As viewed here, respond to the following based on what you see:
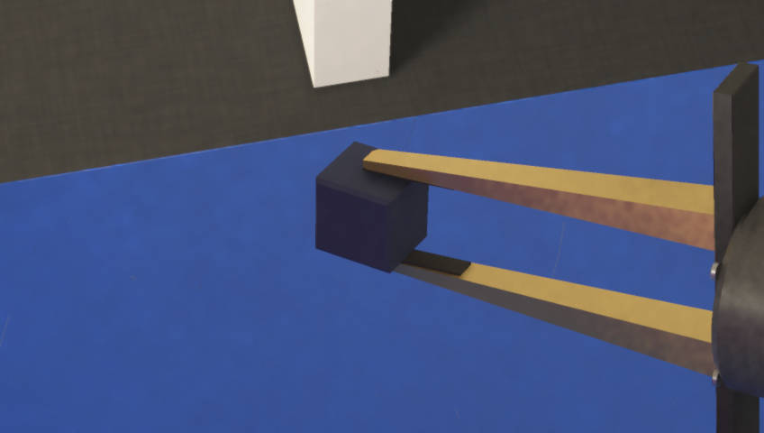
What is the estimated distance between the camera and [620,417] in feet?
2.791

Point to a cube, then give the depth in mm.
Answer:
(368,212), 744 mm

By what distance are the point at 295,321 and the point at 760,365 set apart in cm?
22.7

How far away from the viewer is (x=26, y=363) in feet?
2.810

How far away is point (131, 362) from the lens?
0.858 metres

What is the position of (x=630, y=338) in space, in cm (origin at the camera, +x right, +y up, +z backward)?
(7.0, -3.4, -72.6)

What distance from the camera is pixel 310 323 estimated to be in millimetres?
867

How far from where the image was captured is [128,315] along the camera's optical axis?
867 millimetres

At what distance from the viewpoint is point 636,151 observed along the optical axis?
2.973 feet

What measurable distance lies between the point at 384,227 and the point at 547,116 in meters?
0.183

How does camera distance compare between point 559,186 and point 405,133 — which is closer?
point 559,186

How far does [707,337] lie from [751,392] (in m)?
0.025

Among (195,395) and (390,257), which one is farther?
(195,395)

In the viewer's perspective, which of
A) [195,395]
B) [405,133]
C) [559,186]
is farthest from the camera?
[405,133]

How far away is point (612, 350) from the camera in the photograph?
2.834ft

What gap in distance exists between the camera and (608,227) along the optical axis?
0.889 metres

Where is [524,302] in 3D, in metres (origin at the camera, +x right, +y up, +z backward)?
(0.041, -0.025, -0.741)

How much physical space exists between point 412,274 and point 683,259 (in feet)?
0.511
